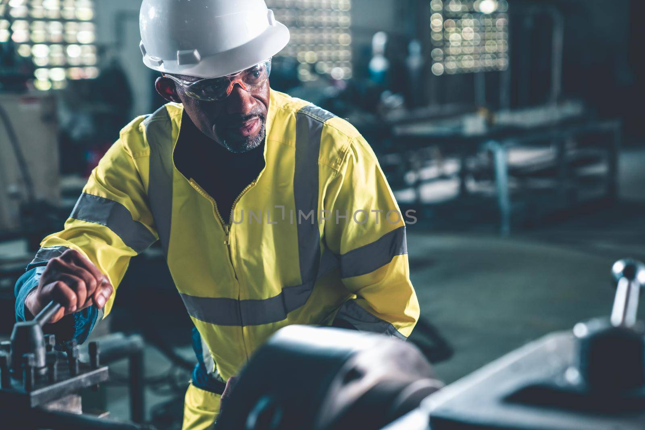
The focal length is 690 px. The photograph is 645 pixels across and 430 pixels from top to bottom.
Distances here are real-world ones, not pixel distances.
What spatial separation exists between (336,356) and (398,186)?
550 cm

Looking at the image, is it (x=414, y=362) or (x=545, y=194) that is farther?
(x=545, y=194)

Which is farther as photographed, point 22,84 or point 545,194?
point 545,194

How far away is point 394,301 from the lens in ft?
4.34

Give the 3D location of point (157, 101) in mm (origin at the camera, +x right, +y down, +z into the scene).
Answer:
(-1706, -1178, 7160)

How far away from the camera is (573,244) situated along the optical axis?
219 inches

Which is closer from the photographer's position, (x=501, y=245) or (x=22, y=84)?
(x=22, y=84)

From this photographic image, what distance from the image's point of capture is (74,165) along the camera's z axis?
5.99 metres

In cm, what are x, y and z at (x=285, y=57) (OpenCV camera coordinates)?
(-42, -182, 796)

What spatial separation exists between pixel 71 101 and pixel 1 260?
4.44m

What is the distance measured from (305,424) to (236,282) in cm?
80

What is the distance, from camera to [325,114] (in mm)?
1401

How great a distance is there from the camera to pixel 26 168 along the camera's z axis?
13.4 ft

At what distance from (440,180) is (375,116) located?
1.28m

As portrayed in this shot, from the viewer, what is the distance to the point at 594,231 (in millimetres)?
5941

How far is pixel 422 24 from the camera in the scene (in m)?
11.7

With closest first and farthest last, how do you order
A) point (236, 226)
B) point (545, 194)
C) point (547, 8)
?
point (236, 226), point (545, 194), point (547, 8)

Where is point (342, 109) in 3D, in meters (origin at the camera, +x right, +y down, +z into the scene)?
(0.15, -0.82, 5.35)

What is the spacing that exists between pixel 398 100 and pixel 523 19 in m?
6.24

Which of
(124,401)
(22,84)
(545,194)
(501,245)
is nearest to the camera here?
(124,401)

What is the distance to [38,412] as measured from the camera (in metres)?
0.80

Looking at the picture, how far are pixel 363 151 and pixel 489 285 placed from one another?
3.49m

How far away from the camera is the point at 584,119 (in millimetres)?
7012
